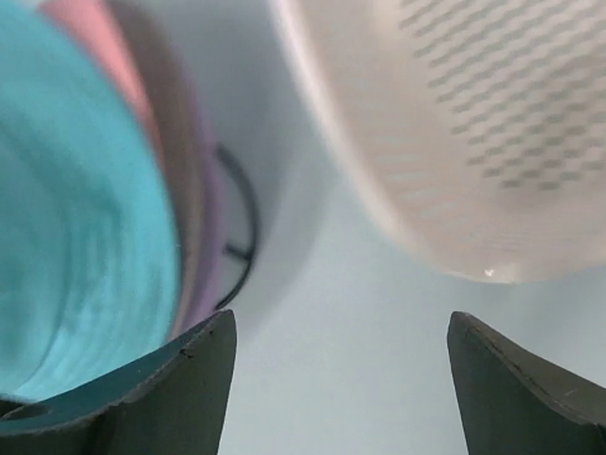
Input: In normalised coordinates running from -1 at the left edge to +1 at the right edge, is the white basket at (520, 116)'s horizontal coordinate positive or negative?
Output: Positive
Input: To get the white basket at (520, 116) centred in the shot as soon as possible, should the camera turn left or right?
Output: Right
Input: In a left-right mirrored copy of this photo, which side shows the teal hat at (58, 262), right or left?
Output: Right
